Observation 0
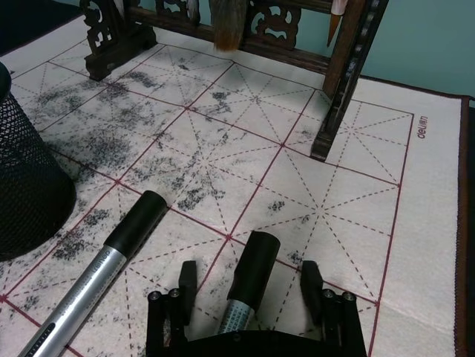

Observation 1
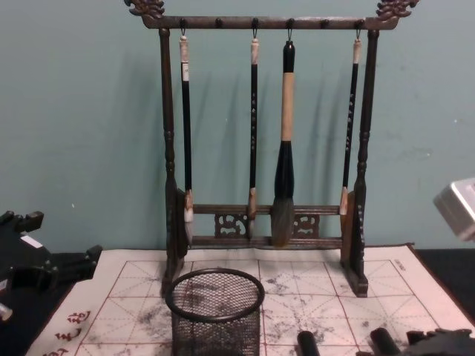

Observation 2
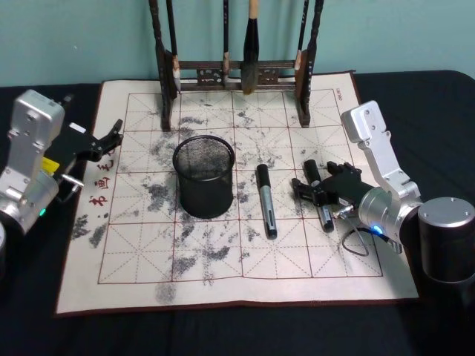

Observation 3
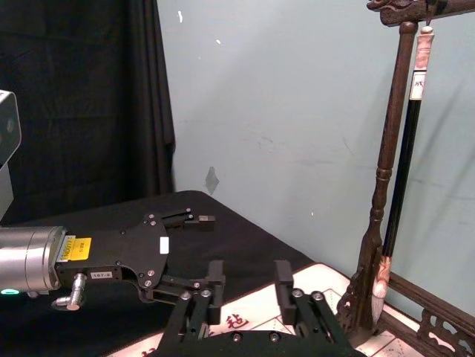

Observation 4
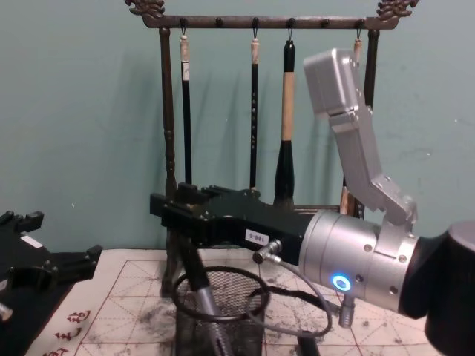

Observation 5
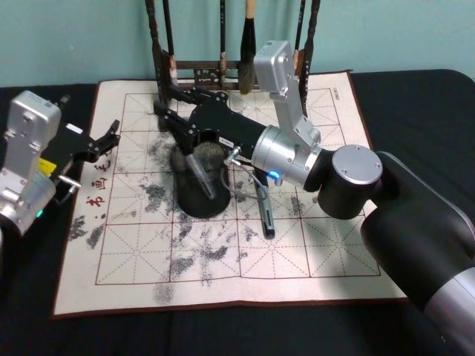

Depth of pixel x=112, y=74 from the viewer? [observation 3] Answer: Around 82.0cm.
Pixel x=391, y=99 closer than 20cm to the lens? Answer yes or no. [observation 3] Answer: No.
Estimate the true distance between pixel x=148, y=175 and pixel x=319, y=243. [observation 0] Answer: roughly 14.0cm
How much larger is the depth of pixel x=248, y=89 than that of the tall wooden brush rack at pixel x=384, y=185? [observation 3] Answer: Depth difference is 31.8cm.
